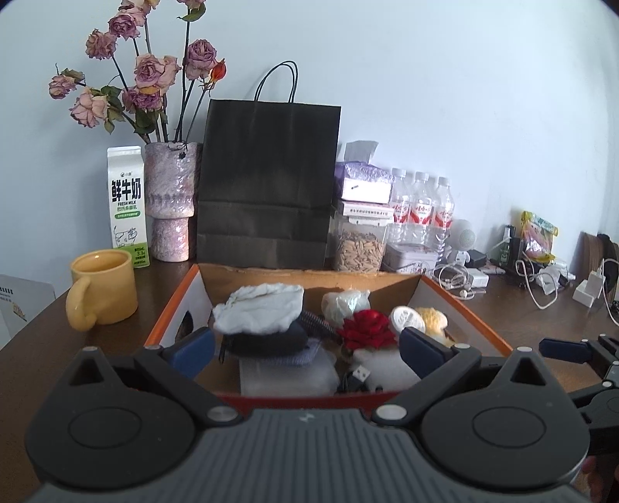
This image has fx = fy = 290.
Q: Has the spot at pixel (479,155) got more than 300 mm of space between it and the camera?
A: Yes.
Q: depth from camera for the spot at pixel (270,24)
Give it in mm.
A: 498
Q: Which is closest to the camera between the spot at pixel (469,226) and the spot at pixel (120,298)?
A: spot at pixel (120,298)
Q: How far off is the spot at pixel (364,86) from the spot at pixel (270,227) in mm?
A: 390
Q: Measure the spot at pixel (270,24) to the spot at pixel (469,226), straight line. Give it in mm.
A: 683
